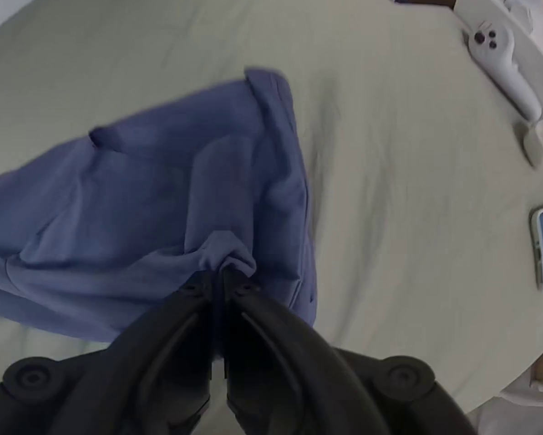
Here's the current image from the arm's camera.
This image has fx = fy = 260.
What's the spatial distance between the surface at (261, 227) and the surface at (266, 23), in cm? ~23.3cm
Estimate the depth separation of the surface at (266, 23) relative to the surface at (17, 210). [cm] ~8.2cm
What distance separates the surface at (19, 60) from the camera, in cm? ~27.1cm
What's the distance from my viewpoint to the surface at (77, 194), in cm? ~16.5cm
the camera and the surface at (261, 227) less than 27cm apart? yes
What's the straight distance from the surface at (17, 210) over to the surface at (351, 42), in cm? ~37.0cm
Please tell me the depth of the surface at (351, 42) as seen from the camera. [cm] ~22.2cm
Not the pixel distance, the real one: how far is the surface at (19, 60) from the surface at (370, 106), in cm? ~62.7cm
